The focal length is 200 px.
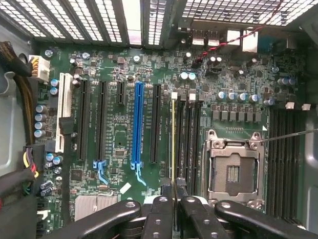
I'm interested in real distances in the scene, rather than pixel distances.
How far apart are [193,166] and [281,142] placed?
112 millimetres

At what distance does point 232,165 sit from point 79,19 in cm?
22.1

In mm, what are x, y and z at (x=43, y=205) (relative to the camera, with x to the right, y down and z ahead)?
(-128, 95, 222)

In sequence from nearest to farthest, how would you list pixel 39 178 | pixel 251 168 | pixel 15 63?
1. pixel 15 63
2. pixel 39 178
3. pixel 251 168

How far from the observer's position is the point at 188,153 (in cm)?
23.5

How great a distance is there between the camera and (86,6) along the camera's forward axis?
0.518ft

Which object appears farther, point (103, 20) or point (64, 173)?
point (64, 173)

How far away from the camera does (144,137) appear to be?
236 millimetres

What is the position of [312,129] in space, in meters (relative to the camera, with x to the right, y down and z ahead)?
(0.189, 0.012, 0.244)

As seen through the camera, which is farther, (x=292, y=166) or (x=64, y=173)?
(x=292, y=166)

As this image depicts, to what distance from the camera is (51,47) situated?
231 millimetres

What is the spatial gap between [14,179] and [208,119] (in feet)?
0.656

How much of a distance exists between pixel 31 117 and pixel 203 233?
8.54 inches

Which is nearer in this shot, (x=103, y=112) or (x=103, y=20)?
(x=103, y=20)

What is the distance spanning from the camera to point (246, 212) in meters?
0.093

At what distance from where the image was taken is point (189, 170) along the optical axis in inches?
9.24

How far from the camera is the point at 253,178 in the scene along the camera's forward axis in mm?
240

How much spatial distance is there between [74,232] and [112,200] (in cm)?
15.8

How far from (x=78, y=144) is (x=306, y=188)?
27.5 centimetres

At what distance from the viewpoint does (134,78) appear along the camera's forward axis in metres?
0.235

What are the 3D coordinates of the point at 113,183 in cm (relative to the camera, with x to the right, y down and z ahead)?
(-5.3, 7.4, 23.2)

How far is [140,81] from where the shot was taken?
23.7cm

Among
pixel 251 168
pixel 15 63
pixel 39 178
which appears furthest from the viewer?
pixel 251 168
